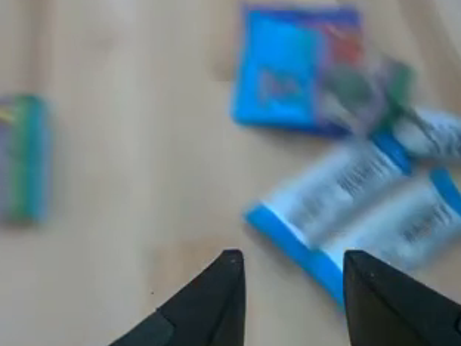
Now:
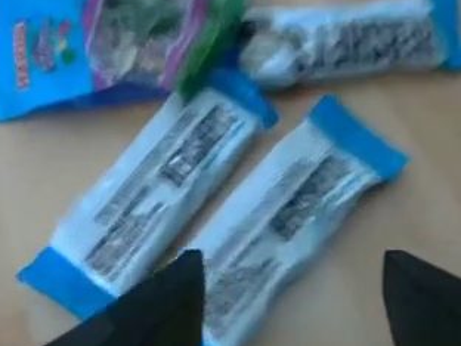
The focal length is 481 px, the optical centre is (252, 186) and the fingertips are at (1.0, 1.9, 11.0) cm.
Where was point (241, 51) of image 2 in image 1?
[394, 124]
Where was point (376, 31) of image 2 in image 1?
out of view
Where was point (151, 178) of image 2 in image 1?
[333, 183]
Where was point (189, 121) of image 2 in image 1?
[358, 158]
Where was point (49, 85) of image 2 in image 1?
[280, 110]
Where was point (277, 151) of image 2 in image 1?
[409, 191]
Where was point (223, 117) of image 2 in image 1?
[381, 162]
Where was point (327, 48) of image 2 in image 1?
[447, 141]
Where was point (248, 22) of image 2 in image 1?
[401, 109]
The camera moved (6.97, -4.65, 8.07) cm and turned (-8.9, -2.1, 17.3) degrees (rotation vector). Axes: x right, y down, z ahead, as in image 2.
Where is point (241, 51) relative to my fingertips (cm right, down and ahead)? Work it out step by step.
Match in image 1: (394, 124)
Lens distortion: small
Corrected for the turn = (394, 124) rotated by (8.9, 2.1, -17.3) degrees = (381, 1)
Shift in x = 381 - 241 = 140 px
Pixels from centre = 381 - 252 = 129 px
Depth = (focal length * move right - pixels from centre * move ahead) / shift = (481 * 6.97 - 129 * 8.07) / 140 = (3352.57 - 1041.03) / 140 = 2311.54 / 140 = 16.5 cm
Right of the camera = (x - centre x) * depth / focal length = (241 - 252) * 16.5 / 481 = -0.4 cm
Down from the camera = (y - centre y) * depth / focal length = (51 - 186) * 16.5 / 481 = -4.6 cm
Offset = (right, down, depth) - fingertips = (-0.4, -4.6, 16.5) - (1.0, 1.9, 11.0) = (-1.4, -6.5, 5.5) cm
Is that point where the fingertips would close? no
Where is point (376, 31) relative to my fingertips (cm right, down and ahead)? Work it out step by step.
Match in image 1: out of view, so can't triangulate
Depth: about 16.1 cm
Right of the camera = (x - centre x) * depth / focal length = (376 - 252) * 16.1 / 481 = 4.2 cm
Down from the camera = (y - centre y) * depth / focal length = (31 - 186) * 16.1 / 481 = -5.2 cm
Offset = (right, down, depth) - fingertips = (4.2, -5.2, 16.1) - (1.0, 1.9, 11.0) = (3.2, -7.1, 5.1) cm
Is that point where the fingertips would close? no
